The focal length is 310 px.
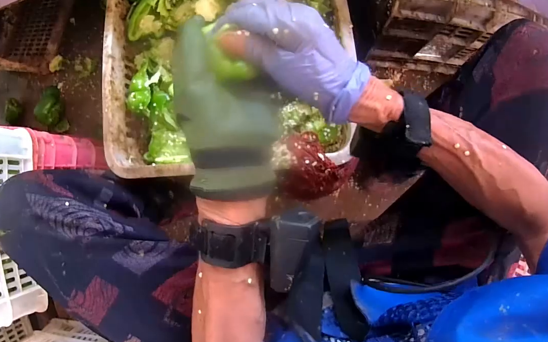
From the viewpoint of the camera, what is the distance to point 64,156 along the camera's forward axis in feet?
1.722

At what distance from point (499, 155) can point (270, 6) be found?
0.708 ft

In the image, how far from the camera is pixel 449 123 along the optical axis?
0.229 m

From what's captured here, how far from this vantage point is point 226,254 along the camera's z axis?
226mm

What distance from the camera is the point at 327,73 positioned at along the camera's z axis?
0.221 meters

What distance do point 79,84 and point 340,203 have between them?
2.440 ft

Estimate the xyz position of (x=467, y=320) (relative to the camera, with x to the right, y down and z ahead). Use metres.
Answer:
(0.106, 0.078, 0.129)

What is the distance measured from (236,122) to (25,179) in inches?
9.38

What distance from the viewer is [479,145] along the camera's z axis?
0.215 m

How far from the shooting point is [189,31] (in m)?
0.217

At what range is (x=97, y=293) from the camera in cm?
25.1

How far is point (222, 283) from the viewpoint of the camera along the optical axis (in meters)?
0.236

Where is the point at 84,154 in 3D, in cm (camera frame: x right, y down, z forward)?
(-42.2, -4.0, 60.7)

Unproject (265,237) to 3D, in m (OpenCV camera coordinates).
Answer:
(-0.006, 0.050, 0.233)

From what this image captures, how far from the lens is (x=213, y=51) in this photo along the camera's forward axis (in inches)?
8.64
